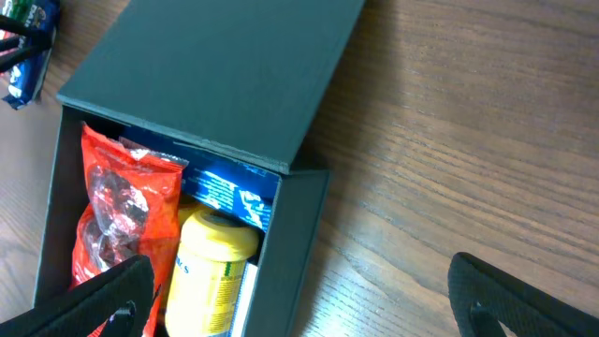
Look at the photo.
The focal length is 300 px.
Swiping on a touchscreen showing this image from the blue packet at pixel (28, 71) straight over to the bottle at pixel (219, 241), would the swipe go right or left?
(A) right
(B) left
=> (A)
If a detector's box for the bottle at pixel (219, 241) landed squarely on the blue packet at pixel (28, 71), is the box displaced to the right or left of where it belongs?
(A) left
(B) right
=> (A)
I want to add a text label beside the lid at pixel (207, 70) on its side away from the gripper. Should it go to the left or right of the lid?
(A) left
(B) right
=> (A)
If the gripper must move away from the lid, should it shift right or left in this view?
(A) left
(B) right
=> (B)
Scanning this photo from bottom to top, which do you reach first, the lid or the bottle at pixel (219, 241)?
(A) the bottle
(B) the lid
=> (A)
